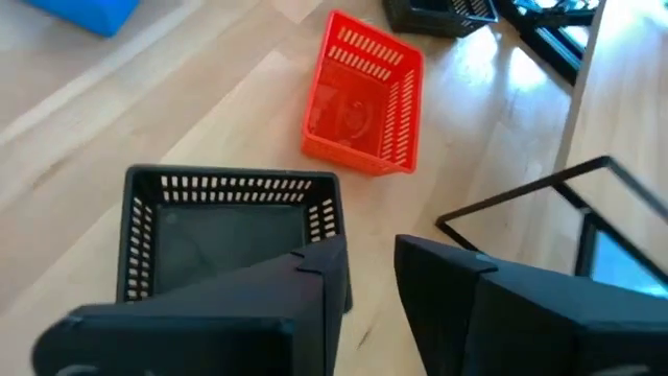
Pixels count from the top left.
[request] Estimate how far the black basket at column 218, row 226 lies from the red basket at column 359, row 94 in the physical scene. Answer in mm.
[reply] 221
[request] Now find how far pixel column 175, row 85 is from pixel column 96, row 43. Answer in mm.
[reply] 73
[request] Seen from the camera, which is farther off, the black basket at column 218, row 226 or the red basket at column 359, row 94?
[reply] red basket
[request] Is pixel column 109, row 130 farther from the camera than pixel column 240, row 72? Answer yes or no.
[reply] No.
[request] Estimate how far from the lens pixel column 320, row 206 is. Answer in mm.
[reply] 307
[request] Say how far pixel column 336, row 145 is from pixel column 109, row 130. Answer in mm.
[reply] 194
